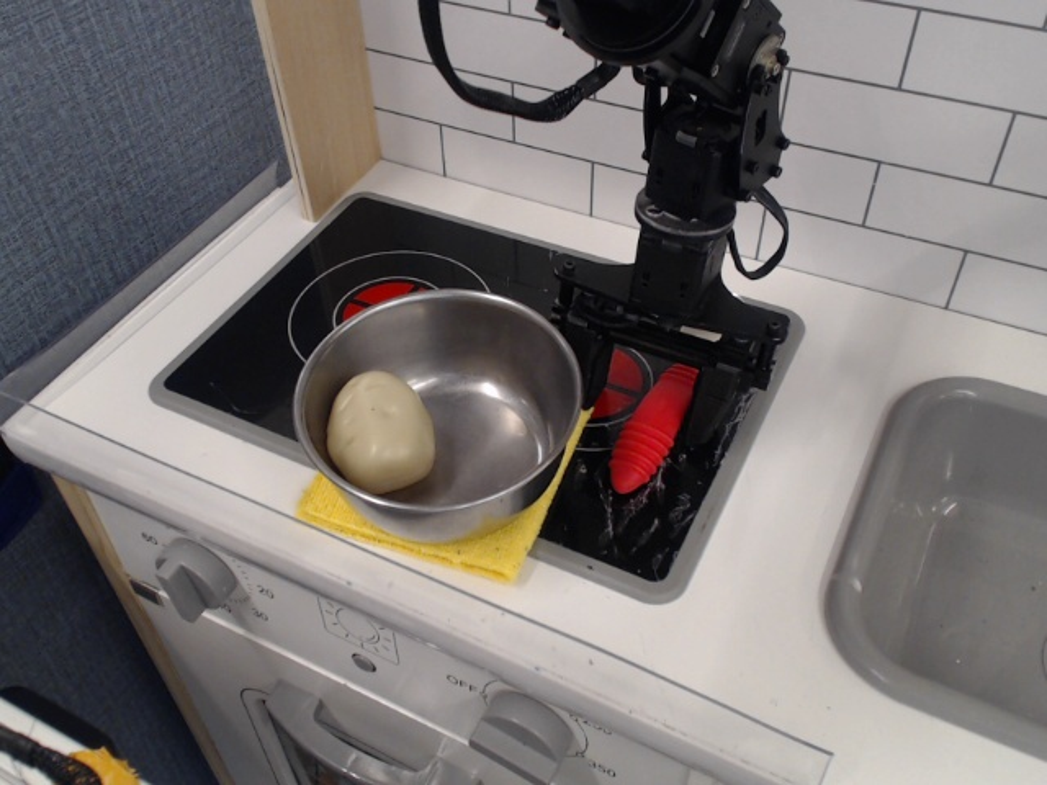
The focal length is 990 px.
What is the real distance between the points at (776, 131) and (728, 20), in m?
0.068
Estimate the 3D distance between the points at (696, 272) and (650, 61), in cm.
12.6
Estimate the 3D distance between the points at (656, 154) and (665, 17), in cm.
10.3
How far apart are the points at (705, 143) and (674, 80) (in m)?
0.037
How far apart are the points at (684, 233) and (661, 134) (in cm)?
3.8
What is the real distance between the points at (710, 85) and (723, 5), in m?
0.025
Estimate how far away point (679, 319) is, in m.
0.414
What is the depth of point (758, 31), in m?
0.330
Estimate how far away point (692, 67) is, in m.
0.319
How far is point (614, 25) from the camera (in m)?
0.283
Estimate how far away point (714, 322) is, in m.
0.414
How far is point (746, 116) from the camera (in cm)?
34.7
